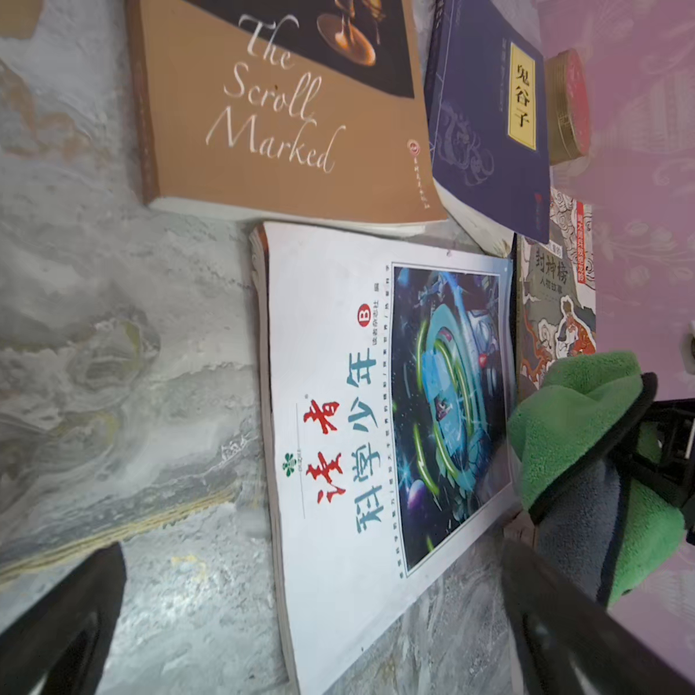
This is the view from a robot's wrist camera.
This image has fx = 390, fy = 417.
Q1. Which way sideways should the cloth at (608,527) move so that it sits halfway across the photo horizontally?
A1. left

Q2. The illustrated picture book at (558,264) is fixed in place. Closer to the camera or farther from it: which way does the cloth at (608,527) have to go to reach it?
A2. farther

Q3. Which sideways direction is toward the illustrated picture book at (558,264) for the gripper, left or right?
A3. right

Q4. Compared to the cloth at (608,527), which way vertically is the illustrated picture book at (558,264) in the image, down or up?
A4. up

